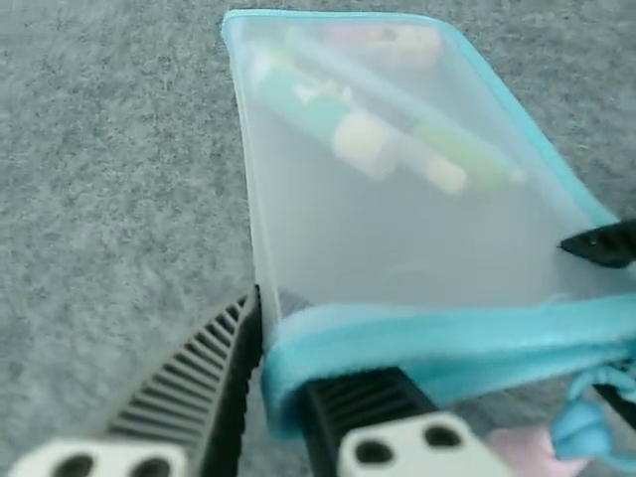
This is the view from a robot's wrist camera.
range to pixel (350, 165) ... 191 mm
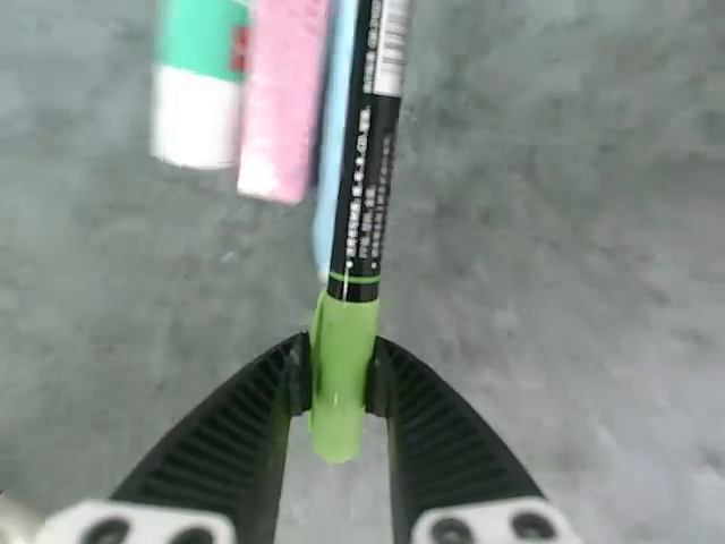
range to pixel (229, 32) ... 117 mm
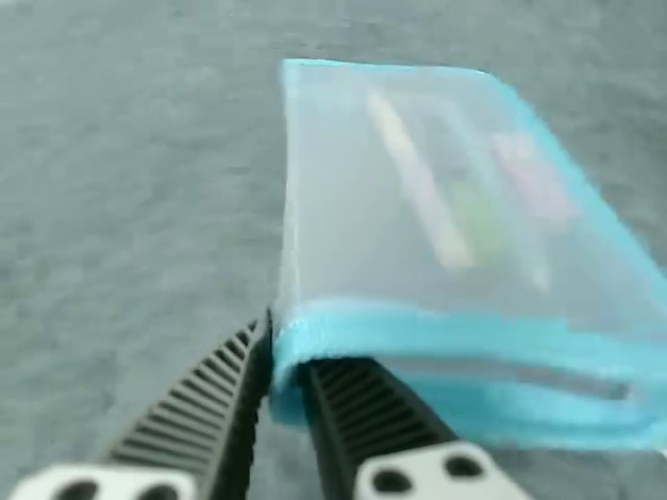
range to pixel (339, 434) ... 86 mm
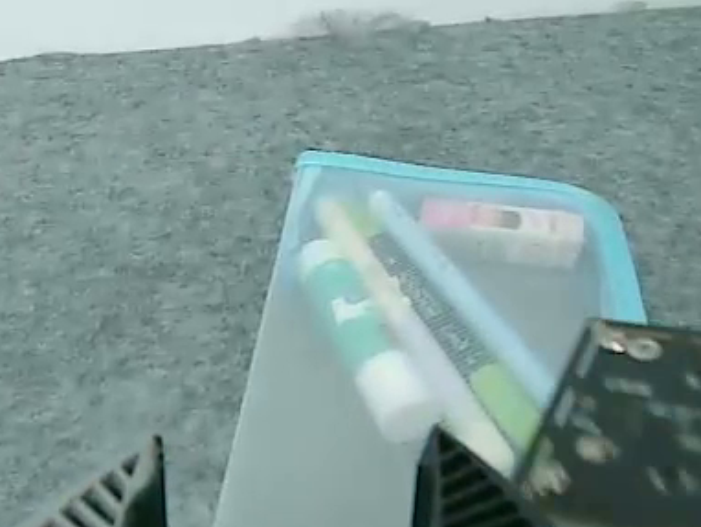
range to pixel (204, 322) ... 272 mm
